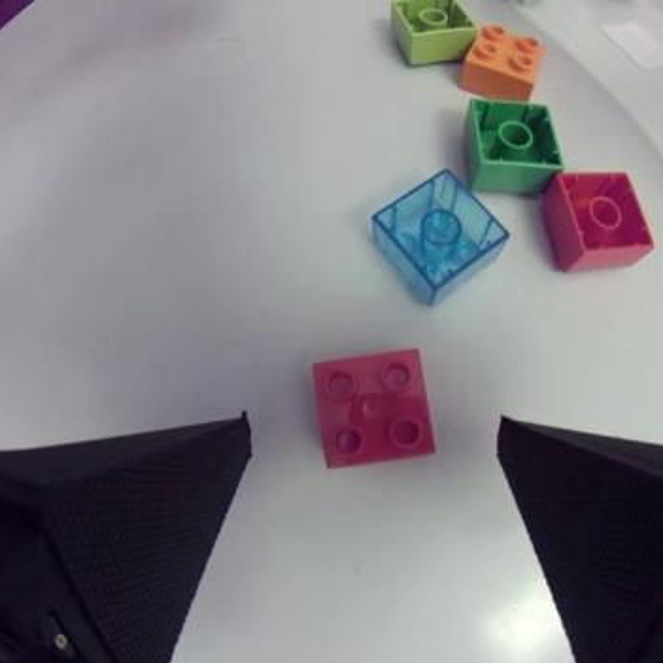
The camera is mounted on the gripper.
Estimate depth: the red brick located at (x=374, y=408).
12.0cm
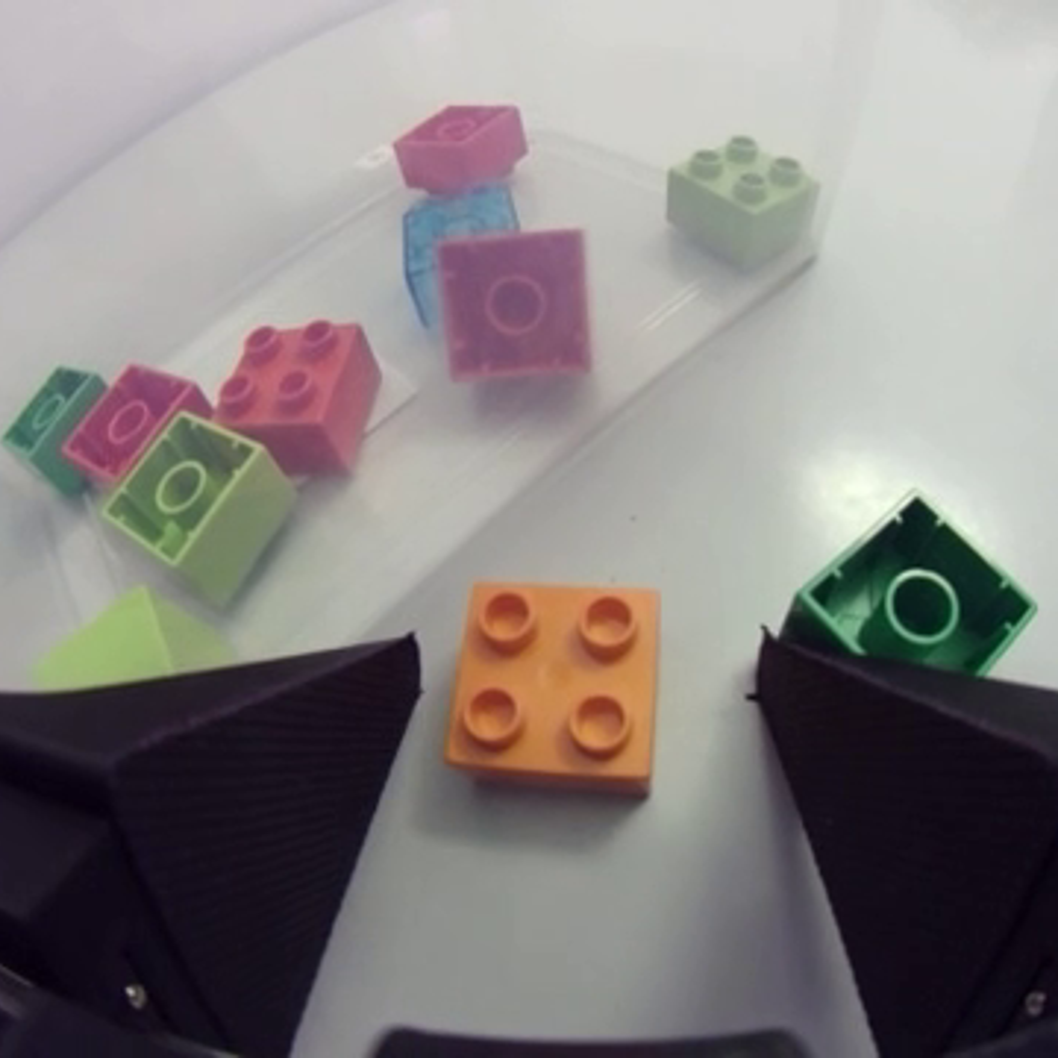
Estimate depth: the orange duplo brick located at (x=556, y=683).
9.9cm
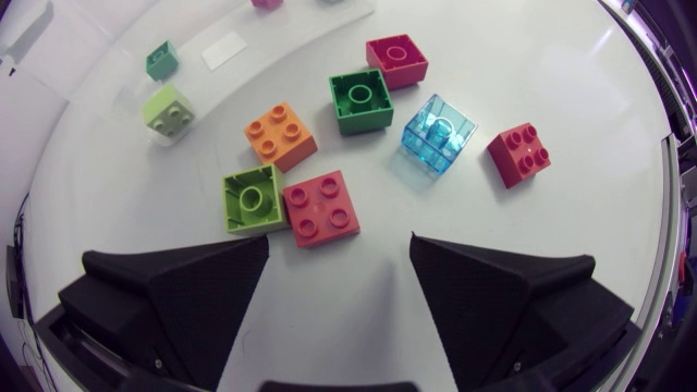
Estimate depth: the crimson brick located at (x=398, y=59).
14.2cm
